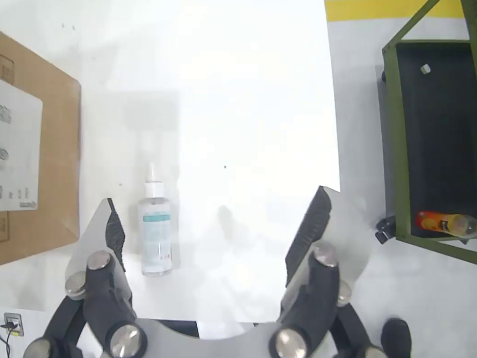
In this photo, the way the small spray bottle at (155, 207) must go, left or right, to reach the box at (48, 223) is left.
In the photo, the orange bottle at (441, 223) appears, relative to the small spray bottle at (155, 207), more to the right.
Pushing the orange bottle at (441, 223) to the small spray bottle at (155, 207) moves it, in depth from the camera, closer
